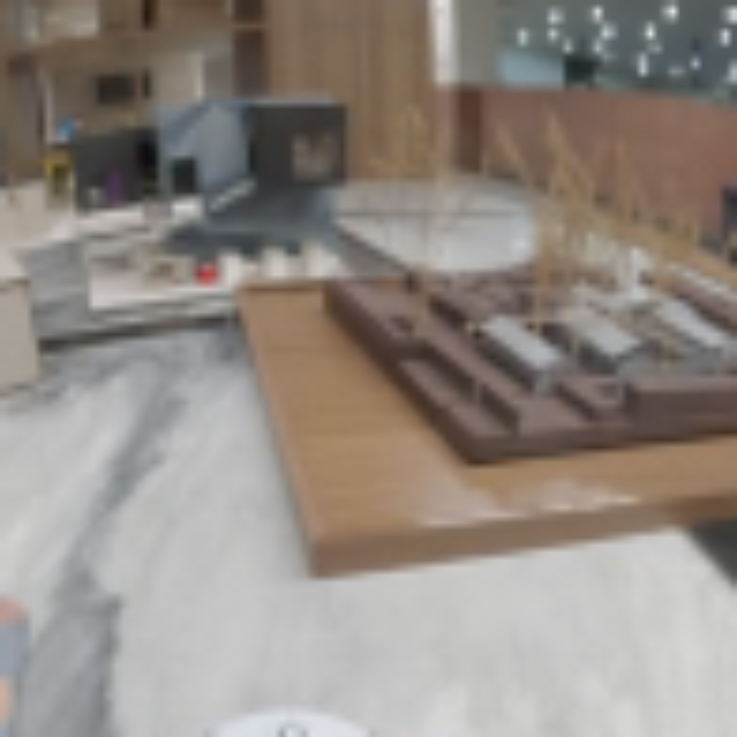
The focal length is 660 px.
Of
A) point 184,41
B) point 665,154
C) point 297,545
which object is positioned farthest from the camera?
point 665,154

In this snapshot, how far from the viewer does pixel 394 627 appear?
25.0 cm

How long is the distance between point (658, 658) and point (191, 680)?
0.624 feet

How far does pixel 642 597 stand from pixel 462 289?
1.093 feet

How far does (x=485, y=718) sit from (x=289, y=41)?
2.84 meters

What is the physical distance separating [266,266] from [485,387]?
15.22 inches

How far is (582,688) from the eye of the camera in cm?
22.2

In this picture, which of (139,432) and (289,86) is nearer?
(139,432)

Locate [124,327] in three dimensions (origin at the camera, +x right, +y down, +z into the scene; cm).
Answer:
(-22.4, -4.5, 58.8)

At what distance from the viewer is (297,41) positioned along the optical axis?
257.4 centimetres

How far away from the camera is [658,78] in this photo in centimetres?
542.2

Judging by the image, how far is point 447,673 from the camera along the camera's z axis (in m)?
0.23

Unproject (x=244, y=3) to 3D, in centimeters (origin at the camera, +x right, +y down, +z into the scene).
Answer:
(-50.9, -182.4, 281.0)

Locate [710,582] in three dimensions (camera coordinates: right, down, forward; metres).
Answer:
(0.174, 0.094, 0.282)

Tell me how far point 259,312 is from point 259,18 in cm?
256.8

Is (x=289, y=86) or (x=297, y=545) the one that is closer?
(x=297, y=545)

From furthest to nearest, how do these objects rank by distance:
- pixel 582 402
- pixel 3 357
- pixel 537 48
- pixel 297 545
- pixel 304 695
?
pixel 537 48 > pixel 3 357 > pixel 582 402 > pixel 297 545 > pixel 304 695

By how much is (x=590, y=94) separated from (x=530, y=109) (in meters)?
0.91

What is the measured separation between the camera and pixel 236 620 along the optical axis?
9.78 inches

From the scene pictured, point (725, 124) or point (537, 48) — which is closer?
point (725, 124)

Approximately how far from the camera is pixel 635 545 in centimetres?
30.9

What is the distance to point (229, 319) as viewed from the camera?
0.61 meters

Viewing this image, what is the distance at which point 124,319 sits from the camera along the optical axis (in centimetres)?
59.8
